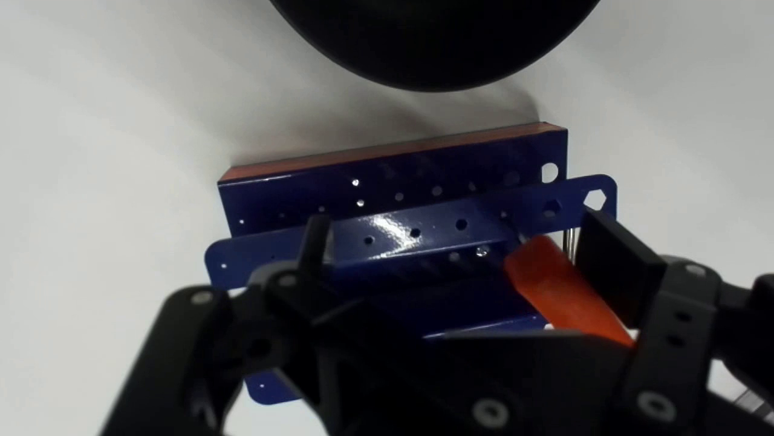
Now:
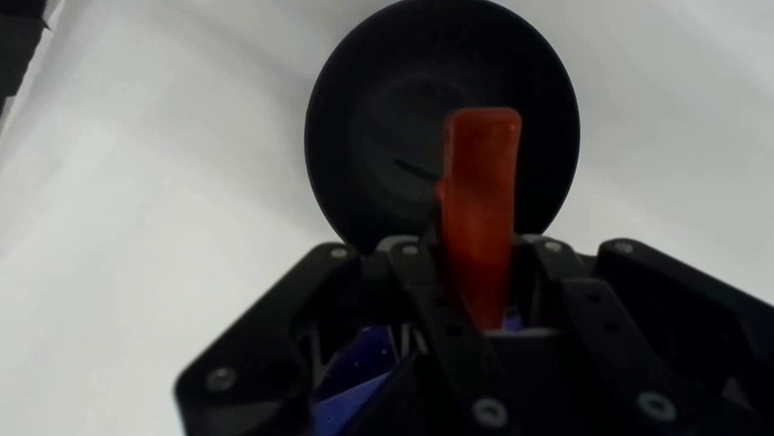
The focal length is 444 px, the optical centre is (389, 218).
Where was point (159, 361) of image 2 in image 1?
[46, 175]
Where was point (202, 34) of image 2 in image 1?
out of view
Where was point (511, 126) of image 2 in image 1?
moved
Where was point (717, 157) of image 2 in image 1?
out of view
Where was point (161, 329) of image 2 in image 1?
[47, 134]
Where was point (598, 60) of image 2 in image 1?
out of view
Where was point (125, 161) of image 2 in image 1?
out of view
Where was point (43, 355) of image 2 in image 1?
out of view
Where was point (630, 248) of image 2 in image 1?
on the gripper
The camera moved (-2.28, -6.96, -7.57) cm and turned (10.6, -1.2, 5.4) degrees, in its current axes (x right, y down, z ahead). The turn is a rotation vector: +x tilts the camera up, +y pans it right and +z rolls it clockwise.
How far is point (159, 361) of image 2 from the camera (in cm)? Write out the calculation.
Same point in image 1: (46, 175)
Lens distortion: small
With the camera's turn undone = (46, 175) rotated by (-10.6, 1.2, -5.4) degrees = (60, 289)
Shift in x = 60 - 159 = -99 px
Pixels from centre = 60 - 389 = -329 px
Depth = (focal length × move right - pixels from centre × move ahead) / shift = (444 × (-2.28) - (-329) × (-7.57)) / (-99) = (-1012.32 - 2490.53) / (-99) = -3502.85 / (-99) = 35.4 cm
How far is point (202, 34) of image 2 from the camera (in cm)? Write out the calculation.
Same point in image 1: out of view, so can't triangulate
Depth by eye ≈ 34.8 cm
